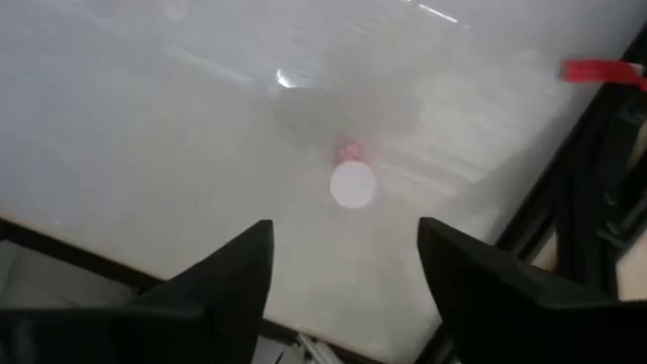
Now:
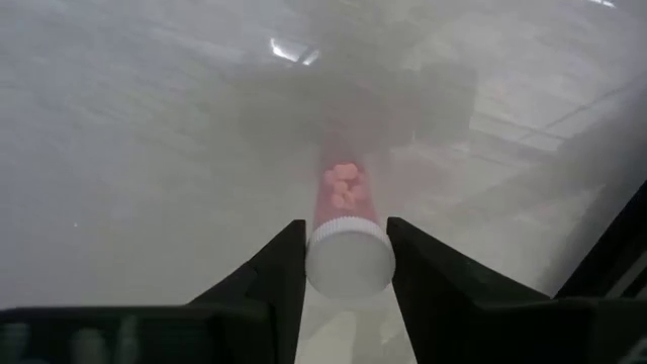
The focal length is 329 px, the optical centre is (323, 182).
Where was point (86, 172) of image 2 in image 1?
[187, 135]
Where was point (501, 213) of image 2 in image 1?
[452, 192]
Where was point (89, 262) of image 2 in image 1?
[167, 202]
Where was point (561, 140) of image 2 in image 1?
[488, 147]
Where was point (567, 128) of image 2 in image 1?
[491, 141]
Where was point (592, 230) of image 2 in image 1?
[507, 209]
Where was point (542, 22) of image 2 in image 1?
[477, 79]
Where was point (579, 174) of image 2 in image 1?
[498, 171]
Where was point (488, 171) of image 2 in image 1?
[445, 163]
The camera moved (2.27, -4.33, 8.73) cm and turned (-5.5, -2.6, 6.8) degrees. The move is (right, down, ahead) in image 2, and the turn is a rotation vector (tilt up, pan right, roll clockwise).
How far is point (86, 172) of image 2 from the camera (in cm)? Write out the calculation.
Match in image 1: (187, 135)
Lens distortion: small
Corrected for the turn = (187, 135) rotated by (5.5, 2.6, -6.8) degrees = (196, 119)
Disparity in x = 196 - 86 = 110 px
Pixels from centre = 196 - 323 = -127 px
Depth = (focal length * move right - pixels from centre * move ahead) / disparity = (329 * 2.27 - (-127) * 8.73) / 110 = (746.83 - (-1108.71)) / 110 = 1855.54 / 110 = 16.9 cm
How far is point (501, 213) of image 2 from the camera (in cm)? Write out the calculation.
Match in image 1: (452, 192)
Lens distortion: small
Corrected for the turn = (452, 192) rotated by (5.5, 2.6, -6.8) degrees = (468, 144)
Disparity in y = 144 - 213 = -69 px
Pixels from centre = 144 - 182 = -38 px
Depth = (focal length * move down - pixels from centre * move ahead) / disparity = (329 * (-4.33) - (-38) * 8.73) / (-69) = (-1424.57 - (-331.74)) / (-69) = -1092.83 / (-69) = 15.8 cm
